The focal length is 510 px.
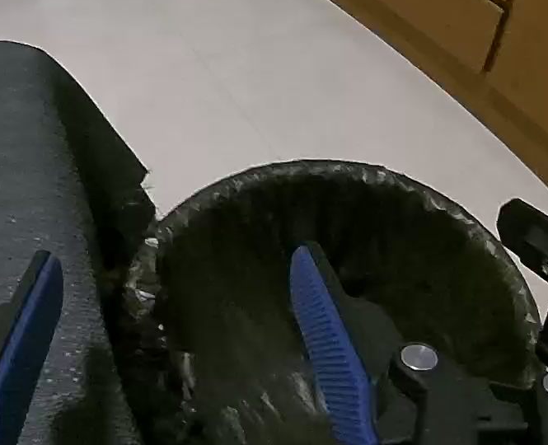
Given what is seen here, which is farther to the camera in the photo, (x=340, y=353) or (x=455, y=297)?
(x=455, y=297)

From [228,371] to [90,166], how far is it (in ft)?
0.474

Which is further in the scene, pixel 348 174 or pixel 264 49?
pixel 264 49

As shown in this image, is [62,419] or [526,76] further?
[526,76]

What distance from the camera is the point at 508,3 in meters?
0.810

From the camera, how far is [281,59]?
1.133m

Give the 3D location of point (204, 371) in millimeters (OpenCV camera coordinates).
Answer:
(-36, 85, 279)

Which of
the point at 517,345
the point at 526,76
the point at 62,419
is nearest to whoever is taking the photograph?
the point at 62,419

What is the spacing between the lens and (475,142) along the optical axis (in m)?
1.002

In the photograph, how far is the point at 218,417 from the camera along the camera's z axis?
0.270m

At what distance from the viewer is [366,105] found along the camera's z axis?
1.055 metres

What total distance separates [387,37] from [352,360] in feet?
3.985

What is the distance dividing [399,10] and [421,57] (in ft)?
0.390

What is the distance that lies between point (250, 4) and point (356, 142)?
0.558m

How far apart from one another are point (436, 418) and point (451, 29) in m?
1.050

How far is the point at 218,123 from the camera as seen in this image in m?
0.998

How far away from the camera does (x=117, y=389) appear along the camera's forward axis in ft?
0.413

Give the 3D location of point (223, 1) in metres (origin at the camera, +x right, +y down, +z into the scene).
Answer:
(-0.124, -0.596, 1.276)

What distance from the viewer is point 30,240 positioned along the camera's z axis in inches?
5.82

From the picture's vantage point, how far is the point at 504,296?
26.3cm

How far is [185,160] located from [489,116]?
2.106 feet

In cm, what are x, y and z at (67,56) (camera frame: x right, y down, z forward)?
(-49.3, -39.5, 109.7)

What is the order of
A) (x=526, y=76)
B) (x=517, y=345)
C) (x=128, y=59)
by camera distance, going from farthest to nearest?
1. (x=128, y=59)
2. (x=526, y=76)
3. (x=517, y=345)
